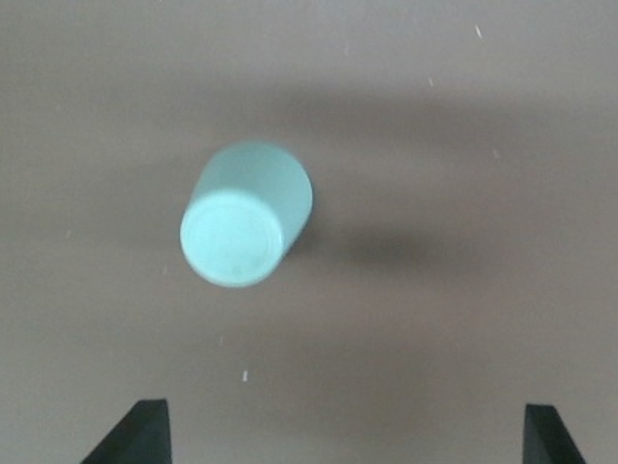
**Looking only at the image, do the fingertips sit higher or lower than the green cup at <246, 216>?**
Lower.

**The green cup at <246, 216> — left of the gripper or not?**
Yep.

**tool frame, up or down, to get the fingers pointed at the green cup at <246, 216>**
Up.

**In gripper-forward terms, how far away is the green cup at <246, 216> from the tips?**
Approximately 16.1cm.

